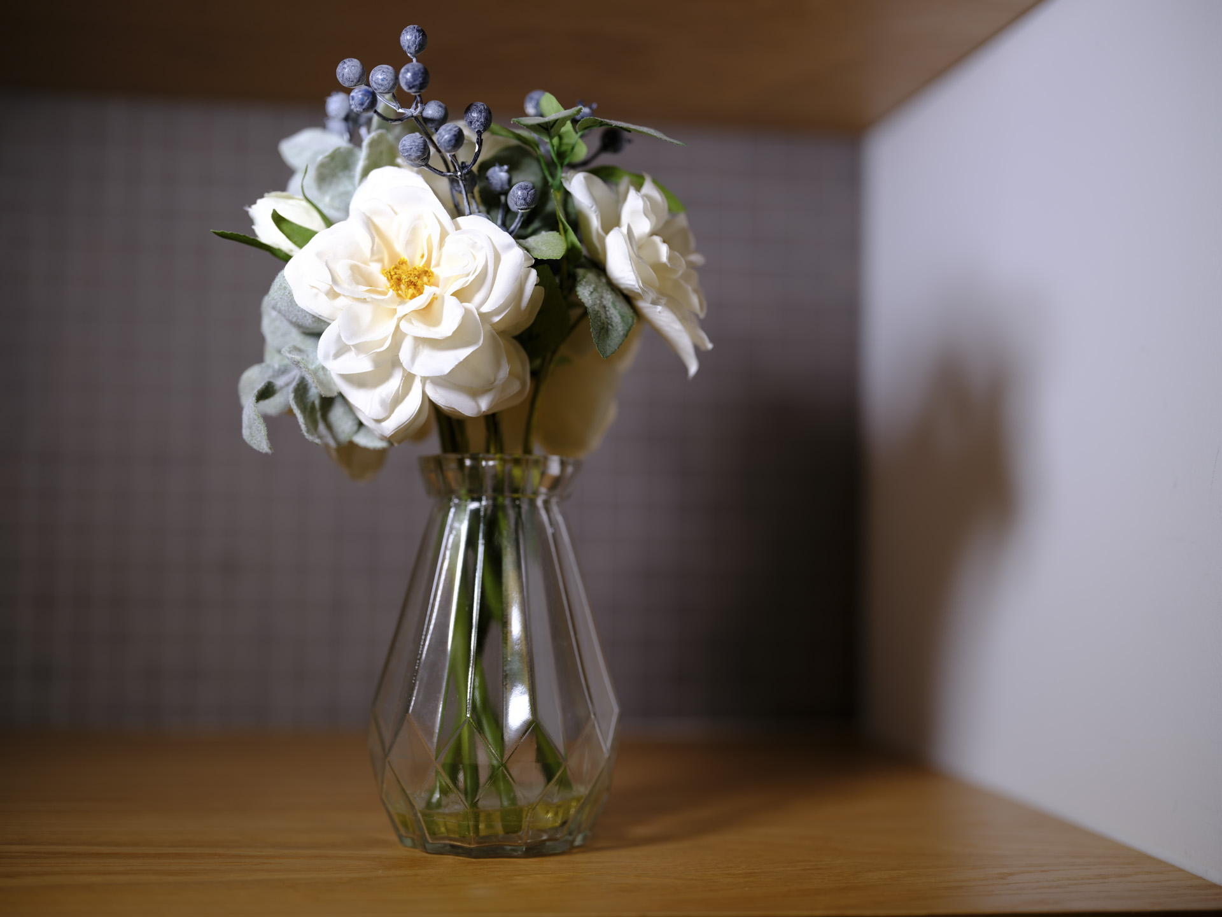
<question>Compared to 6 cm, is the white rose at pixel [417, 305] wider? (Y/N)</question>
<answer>Y</answer>
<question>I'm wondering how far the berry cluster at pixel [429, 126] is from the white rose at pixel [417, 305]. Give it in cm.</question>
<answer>7.0 cm</answer>
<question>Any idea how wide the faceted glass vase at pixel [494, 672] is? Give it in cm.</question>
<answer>7.5 cm</answer>
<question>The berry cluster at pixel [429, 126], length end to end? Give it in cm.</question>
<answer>7.6 cm</answer>
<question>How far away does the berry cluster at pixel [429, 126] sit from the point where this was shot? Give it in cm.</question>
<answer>48.2 cm</answer>
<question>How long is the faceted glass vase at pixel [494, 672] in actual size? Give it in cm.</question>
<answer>13.4 cm</answer>
